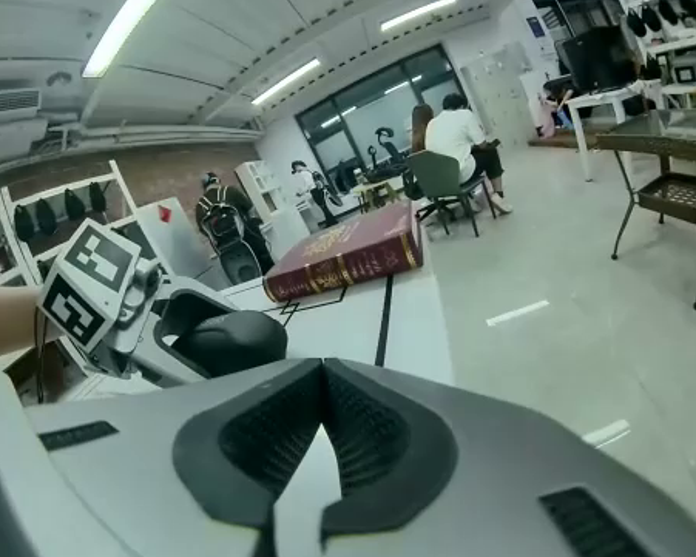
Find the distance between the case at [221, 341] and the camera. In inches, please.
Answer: The depth is 7.3 in.
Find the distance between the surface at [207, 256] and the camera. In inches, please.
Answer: The depth is 86.2 in.
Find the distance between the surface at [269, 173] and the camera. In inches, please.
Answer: The depth is 165.3 in.
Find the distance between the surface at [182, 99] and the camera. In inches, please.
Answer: The depth is 84.7 in.
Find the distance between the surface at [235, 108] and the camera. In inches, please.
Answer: The depth is 122.6 in.
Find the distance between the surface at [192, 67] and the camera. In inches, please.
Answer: The depth is 65.4 in.
